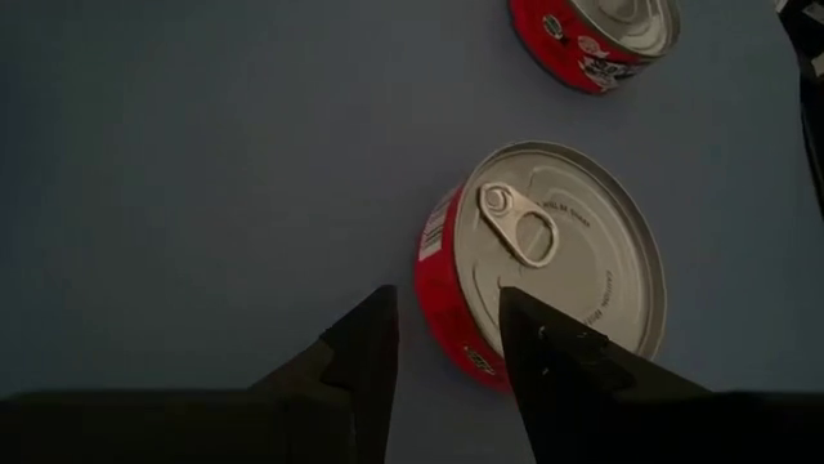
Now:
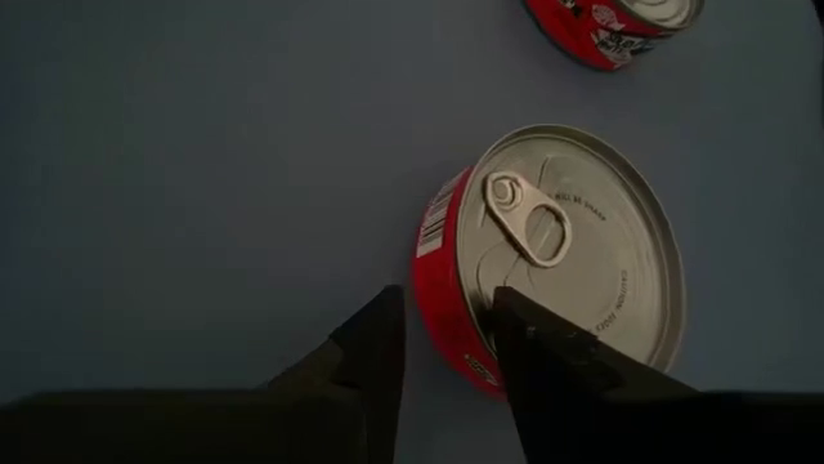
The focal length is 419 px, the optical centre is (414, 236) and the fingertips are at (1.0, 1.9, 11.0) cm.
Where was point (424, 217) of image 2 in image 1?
[425, 224]
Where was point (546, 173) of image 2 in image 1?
[534, 184]
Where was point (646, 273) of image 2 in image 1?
[630, 274]
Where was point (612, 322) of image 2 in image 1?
[598, 318]
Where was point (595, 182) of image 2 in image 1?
[580, 193]
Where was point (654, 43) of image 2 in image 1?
[636, 69]
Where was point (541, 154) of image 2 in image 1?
[529, 167]
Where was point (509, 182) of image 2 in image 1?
[501, 191]
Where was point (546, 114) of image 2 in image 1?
[533, 128]
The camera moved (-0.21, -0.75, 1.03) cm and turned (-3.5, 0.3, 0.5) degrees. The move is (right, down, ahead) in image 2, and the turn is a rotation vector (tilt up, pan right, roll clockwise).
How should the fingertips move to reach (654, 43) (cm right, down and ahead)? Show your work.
Same point in image 1: (636, 69)
Lens distortion: small, but the parallax is too slight for a reliable depth
Depth ≈ 18.2 cm
Right of the camera ≈ 10.6 cm
Down from the camera ≈ -8.5 cm
Offset = (right, down, depth) − fingertips = (10.6, -8.5, 18.2) − (1.0, 1.9, 11.0) = (9.6, -10.4, 7.2) cm
Between the fingers? no
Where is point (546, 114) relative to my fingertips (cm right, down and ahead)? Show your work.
Same point in image 1: (533, 128)
Lens distortion: small, but the parallax is too slight for a reliable depth
Depth ≈ 17.7 cm
Right of the camera = (x − centre x) × depth ÷ focal length = (546 − 414) × 17.7 ÷ 419 = 5.6 cm
Down from the camera = (y − centre y) × depth ÷ focal length = (114 − 236) × 17.7 ÷ 419 = -5.2 cm
Offset = (right, down, depth) − fingertips = (5.6, -5.2, 17.7) − (1.0, 1.9, 11.0) = (4.6, -7.1, 6.7) cm
Between the fingers? no
